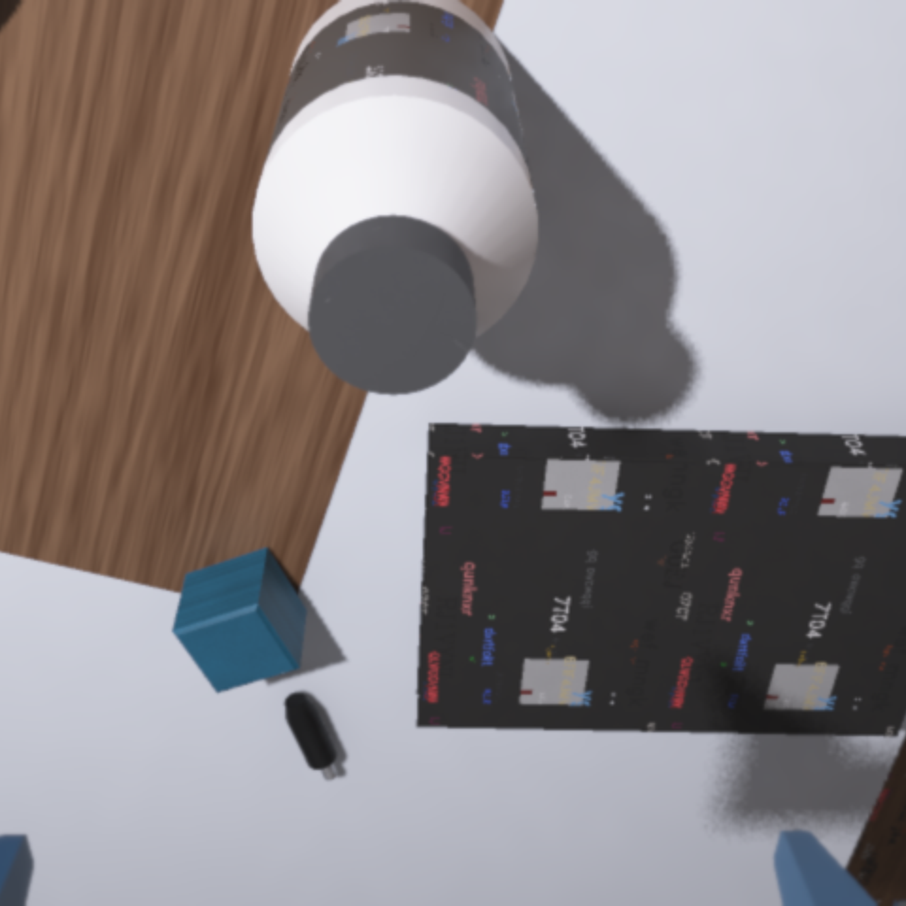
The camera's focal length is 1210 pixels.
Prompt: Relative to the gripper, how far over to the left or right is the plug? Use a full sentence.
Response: The lateral move that lines the hand up with the plug is 3.8cm left.

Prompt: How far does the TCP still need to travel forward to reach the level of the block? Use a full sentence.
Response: Depth-wise, along the approach, the block lies in front of the fingers by 19.9cm.

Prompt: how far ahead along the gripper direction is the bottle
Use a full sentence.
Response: Projected onto the approach axis, the distance from the fingertips to the bottle comes to 13.0cm.

